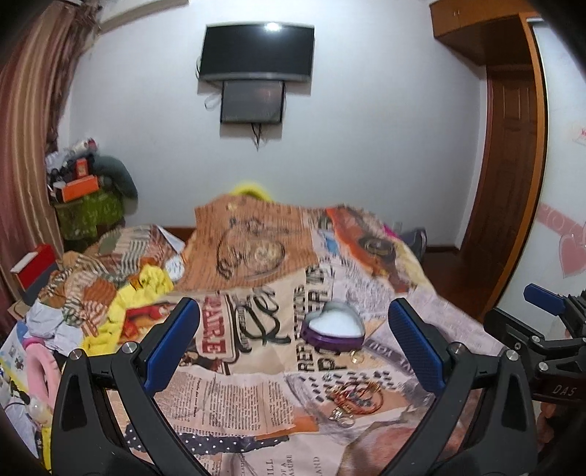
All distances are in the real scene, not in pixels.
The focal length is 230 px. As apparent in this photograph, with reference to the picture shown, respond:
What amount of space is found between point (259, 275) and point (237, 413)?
1.449ft

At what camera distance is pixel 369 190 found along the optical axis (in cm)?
161.0

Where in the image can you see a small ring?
[357,357]

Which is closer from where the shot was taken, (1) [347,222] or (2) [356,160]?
(1) [347,222]

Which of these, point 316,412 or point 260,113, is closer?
point 316,412

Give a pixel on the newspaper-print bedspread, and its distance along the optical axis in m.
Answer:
(256,395), 0.225 m

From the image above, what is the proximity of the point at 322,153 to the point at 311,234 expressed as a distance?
2.997 feet

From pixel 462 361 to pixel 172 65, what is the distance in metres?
1.81

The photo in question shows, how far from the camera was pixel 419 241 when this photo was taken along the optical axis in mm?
1534

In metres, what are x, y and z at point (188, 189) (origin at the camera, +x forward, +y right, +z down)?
(1.441, -0.734, -0.328)

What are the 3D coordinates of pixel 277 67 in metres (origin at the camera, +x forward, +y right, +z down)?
(1.119, -0.101, -1.052)

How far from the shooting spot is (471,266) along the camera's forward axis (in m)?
1.67

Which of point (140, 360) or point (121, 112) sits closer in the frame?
point (140, 360)

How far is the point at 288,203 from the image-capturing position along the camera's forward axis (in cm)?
158.7

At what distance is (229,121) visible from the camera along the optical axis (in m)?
1.24

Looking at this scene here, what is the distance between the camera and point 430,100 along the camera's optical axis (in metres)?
1.32

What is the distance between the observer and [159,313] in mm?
342

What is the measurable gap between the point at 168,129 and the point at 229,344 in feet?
4.90

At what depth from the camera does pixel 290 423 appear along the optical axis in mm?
183
